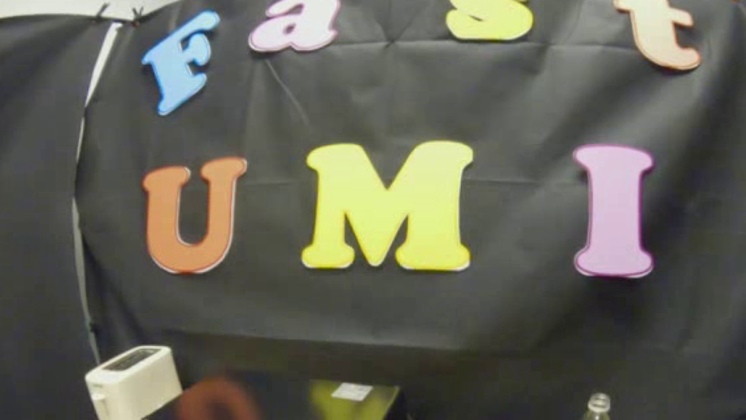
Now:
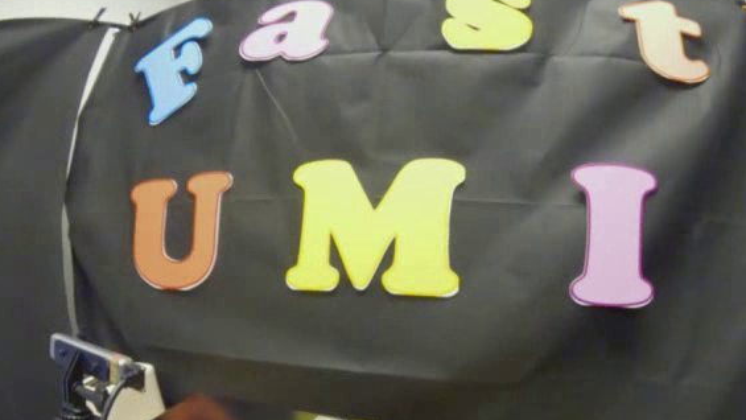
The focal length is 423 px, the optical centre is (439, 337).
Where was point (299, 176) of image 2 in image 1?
[312, 159]
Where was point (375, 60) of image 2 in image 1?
[383, 49]
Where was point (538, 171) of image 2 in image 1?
[541, 152]
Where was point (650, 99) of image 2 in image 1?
[645, 85]
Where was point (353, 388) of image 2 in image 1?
[368, 360]
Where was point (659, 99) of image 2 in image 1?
[654, 85]
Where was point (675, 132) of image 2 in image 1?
[669, 115]
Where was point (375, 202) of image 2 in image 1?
[387, 183]
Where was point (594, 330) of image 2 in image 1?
[598, 300]
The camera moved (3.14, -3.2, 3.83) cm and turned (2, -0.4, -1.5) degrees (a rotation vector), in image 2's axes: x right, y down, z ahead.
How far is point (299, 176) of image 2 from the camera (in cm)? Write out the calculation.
In image 1: (312, 159)
Lens distortion: too large to triangulate
Depth: about 74.4 cm
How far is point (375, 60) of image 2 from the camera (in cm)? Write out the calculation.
In image 1: (383, 49)
Lens distortion: too large to triangulate
Depth: about 66.3 cm
